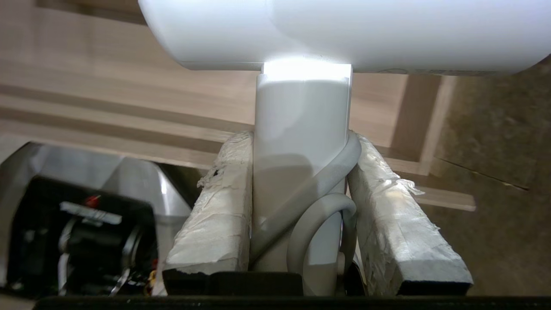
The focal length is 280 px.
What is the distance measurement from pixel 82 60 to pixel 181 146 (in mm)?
311

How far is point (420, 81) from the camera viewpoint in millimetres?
462

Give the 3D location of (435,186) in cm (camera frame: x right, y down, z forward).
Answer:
(22.2, 4.3, 38.3)

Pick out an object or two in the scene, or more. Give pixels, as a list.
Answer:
- hair dryer [301,39]

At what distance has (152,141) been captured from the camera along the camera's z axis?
1.272 feet

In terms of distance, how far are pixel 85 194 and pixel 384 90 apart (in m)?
0.64

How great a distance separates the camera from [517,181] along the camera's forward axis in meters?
0.39

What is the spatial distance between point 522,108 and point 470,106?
0.365 ft

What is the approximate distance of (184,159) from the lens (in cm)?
34.6

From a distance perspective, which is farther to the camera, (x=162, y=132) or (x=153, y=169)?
(x=153, y=169)

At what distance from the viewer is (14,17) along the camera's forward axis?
0.50 metres

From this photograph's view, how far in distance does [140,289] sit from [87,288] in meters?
0.13

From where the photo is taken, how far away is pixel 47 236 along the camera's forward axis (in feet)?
2.15

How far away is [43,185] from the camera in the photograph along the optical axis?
1.896 ft

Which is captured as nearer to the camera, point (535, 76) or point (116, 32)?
point (535, 76)

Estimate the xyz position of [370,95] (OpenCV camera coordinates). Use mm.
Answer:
(179, -111, 520)

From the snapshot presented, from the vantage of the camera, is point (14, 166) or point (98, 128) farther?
point (14, 166)

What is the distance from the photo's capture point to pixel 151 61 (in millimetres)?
514
